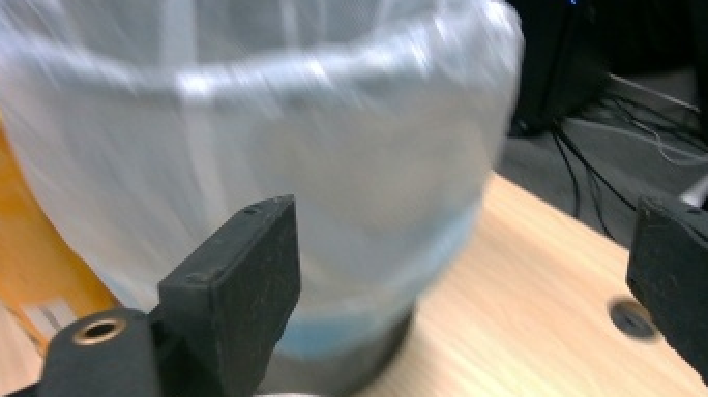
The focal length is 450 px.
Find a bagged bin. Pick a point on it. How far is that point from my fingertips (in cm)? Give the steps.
Where the fingertips would meet: at (459, 216), depth ≈ 11.2 cm
Bagged bin: at (243, 137), depth ≈ 15.6 cm
Ahead = object depth - fingertip depth = 15.6 - 11.2 = 4.4 cm
Right of the fingertips ≈ -7.1 cm
Down from the fingertips ≈ -2.5 cm
Distance = √(ahead² + right² + down²) = √(4.4² + (-7.1)² + (-2.5)²) = 8.7 cm
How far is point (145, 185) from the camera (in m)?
0.17
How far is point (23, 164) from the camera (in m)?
0.18
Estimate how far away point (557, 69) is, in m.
1.69
